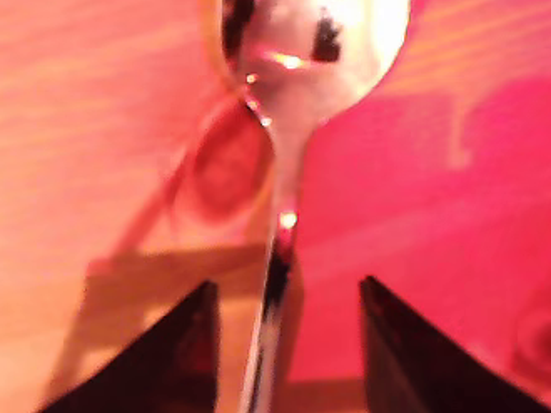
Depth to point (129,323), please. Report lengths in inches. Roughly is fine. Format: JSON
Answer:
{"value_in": 6}
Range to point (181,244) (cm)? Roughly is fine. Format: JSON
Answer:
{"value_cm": 16}
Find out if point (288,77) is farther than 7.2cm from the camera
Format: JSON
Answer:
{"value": true}
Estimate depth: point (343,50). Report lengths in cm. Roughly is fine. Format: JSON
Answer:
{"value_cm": 15}
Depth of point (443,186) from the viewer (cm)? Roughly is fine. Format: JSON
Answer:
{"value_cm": 17}
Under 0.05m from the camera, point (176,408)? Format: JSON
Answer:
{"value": false}
